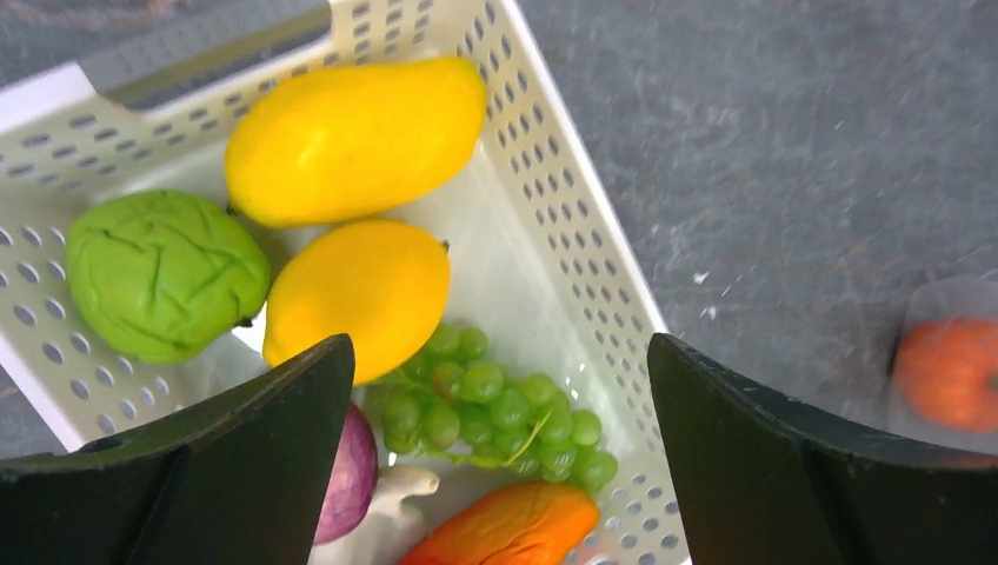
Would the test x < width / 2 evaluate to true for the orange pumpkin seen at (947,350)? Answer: no
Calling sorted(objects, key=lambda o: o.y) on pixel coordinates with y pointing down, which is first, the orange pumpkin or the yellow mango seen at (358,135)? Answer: the yellow mango
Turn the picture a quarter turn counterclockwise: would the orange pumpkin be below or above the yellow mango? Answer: above
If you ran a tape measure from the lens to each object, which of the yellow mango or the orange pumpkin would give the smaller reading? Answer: the yellow mango
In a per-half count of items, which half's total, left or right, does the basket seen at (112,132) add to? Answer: left
